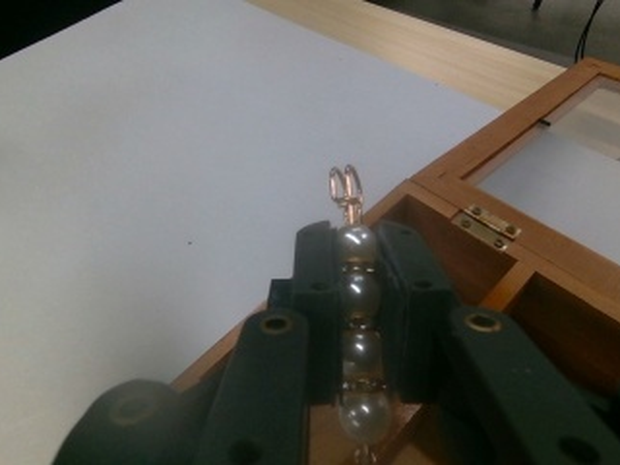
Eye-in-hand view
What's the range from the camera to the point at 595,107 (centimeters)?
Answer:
26.7
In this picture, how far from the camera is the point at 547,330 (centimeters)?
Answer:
17.3
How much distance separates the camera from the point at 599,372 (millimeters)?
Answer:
162
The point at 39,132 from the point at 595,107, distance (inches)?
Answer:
16.7
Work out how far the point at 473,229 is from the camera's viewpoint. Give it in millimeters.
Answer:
179
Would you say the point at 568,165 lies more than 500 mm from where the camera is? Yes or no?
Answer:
No.
